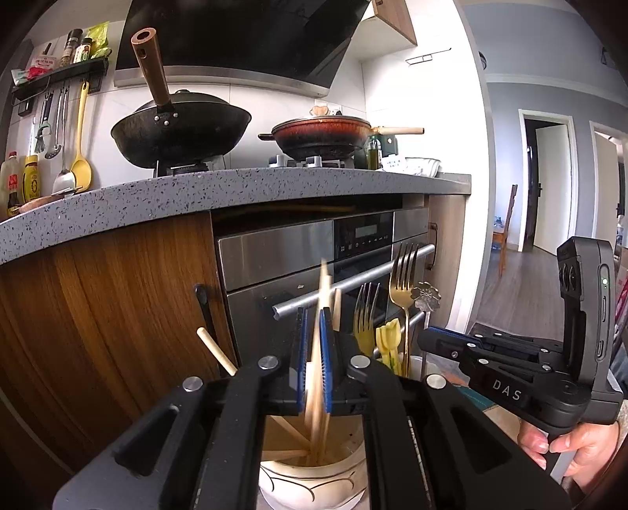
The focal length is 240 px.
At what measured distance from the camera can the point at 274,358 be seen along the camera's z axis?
0.081 metres

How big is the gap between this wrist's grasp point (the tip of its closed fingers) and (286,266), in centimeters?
24.0

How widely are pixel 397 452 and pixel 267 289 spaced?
1.061 ft

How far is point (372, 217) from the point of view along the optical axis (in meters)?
0.479

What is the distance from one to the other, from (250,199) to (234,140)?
338mm

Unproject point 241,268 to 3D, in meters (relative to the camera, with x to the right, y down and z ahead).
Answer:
(-0.094, 0.015, 0.319)

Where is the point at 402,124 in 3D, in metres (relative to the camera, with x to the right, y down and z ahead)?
(0.462, -0.666, 1.020)

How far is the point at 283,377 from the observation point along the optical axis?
0.248 ft

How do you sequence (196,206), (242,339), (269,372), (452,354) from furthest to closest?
(242,339) > (196,206) > (452,354) > (269,372)

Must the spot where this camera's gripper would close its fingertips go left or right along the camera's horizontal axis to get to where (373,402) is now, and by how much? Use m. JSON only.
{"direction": "right", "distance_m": 0.019}

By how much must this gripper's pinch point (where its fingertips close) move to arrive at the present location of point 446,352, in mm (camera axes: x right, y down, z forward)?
(104, 39, 23)

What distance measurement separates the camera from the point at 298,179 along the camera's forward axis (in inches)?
12.28

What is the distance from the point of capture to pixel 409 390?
0.226ft

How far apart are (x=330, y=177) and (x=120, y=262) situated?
1.009 ft

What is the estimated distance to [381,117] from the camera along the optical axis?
1.098 m

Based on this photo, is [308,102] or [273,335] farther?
[308,102]

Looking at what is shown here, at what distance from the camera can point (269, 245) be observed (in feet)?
1.115

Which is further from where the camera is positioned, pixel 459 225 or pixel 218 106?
pixel 459 225

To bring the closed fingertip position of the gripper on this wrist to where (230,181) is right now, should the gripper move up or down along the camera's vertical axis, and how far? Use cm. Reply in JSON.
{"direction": "up", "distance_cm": 12.2}

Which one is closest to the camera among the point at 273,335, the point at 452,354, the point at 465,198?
the point at 452,354

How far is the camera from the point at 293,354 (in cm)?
8.4

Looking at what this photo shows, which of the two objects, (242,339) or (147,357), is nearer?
(147,357)

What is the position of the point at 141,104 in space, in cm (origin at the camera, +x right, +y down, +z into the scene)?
(-56.9, -51.2, 53.7)

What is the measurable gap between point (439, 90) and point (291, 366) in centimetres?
124.6

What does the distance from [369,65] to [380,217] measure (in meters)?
1.168

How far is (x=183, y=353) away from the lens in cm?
28.3

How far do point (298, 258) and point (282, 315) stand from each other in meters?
0.098
